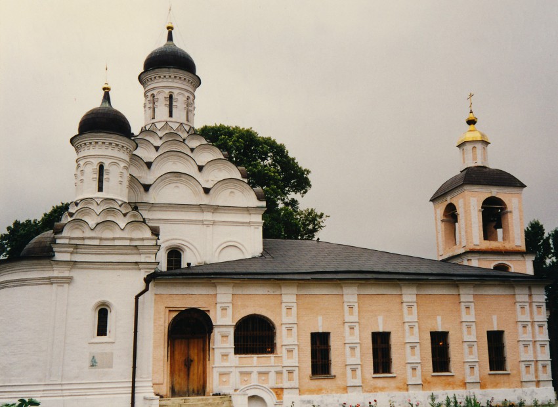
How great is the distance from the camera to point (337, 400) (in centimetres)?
1622

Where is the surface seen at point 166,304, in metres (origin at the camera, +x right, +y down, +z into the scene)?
(-2.90, 2.62, 15.94)

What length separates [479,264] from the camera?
70.2ft

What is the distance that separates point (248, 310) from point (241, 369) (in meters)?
1.55

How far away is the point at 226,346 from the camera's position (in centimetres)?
1595

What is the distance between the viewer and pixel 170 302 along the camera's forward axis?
15984mm

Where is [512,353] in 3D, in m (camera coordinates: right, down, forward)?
(6.72, 4.32, 17.78)

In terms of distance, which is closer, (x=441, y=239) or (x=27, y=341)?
(x=27, y=341)

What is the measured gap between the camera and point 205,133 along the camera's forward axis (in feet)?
94.7

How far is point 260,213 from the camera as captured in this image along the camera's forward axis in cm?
1917

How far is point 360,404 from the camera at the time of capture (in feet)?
53.5

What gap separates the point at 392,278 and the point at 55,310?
8930 mm

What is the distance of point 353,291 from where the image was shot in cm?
1708

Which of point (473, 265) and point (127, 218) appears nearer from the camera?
point (127, 218)

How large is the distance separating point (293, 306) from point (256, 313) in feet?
3.30

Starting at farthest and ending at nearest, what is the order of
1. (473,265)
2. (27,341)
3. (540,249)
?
(540,249) → (473,265) → (27,341)

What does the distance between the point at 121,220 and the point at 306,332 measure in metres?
5.81

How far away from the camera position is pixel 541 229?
32.2m

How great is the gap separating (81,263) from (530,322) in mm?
12827

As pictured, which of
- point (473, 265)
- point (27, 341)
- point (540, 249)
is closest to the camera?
point (27, 341)

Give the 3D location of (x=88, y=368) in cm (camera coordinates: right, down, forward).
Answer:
(-471, 408, 1527)

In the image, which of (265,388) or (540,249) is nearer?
(265,388)

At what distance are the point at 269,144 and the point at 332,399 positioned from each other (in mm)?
15667
